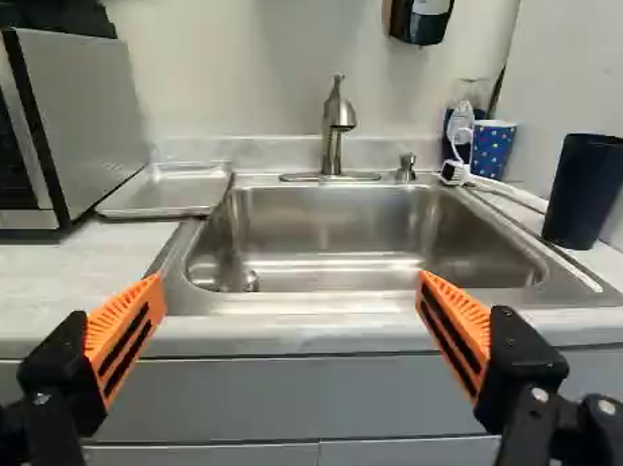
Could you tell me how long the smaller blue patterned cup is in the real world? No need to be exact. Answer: 13cm
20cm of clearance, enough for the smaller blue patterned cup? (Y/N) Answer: Y
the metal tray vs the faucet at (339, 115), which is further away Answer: the metal tray
